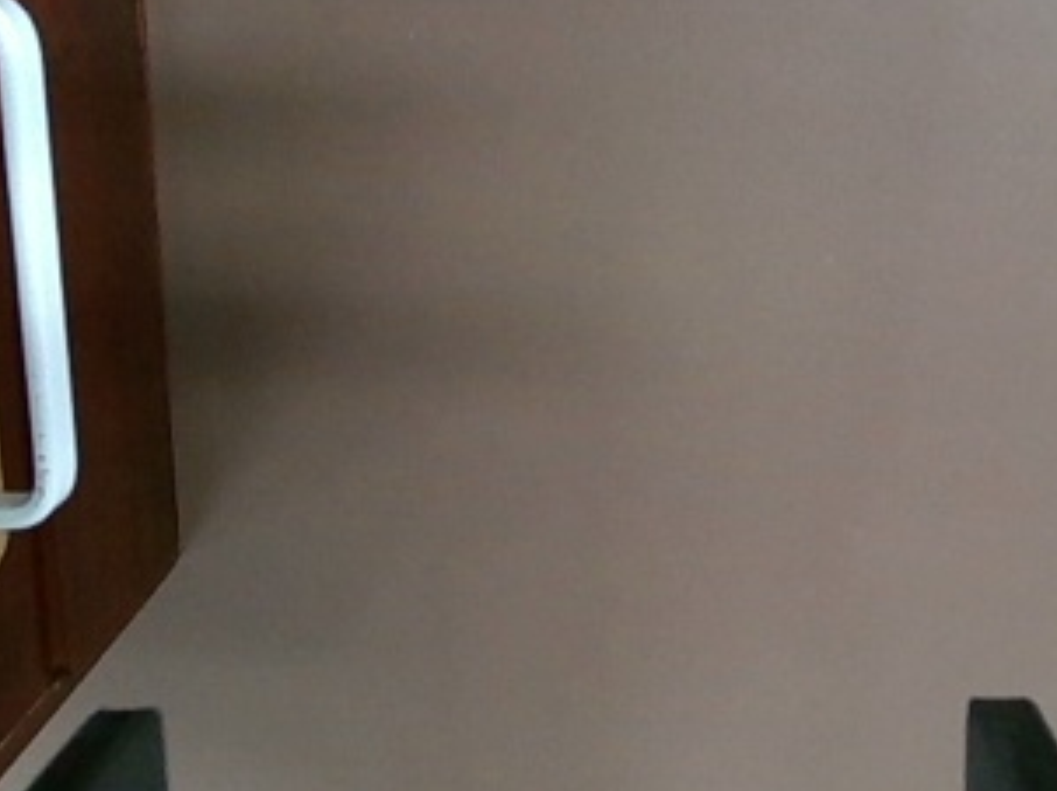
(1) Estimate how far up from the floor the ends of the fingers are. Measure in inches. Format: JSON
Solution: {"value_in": 15.4}
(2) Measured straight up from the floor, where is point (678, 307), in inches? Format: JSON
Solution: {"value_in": 0.0}
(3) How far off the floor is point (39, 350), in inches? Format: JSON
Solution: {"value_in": 6.0}
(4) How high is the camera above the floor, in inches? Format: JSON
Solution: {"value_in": 21.1}
